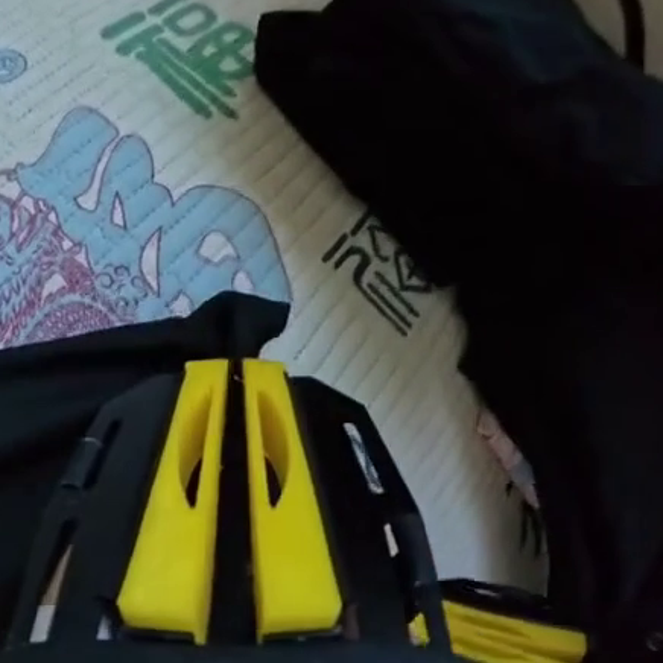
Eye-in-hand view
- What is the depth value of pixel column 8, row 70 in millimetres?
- 187 millimetres.
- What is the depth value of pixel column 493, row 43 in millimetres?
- 179 millimetres.
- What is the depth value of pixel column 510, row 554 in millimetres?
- 312 millimetres.
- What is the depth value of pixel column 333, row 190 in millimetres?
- 281 millimetres.
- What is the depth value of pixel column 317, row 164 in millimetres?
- 279 millimetres.
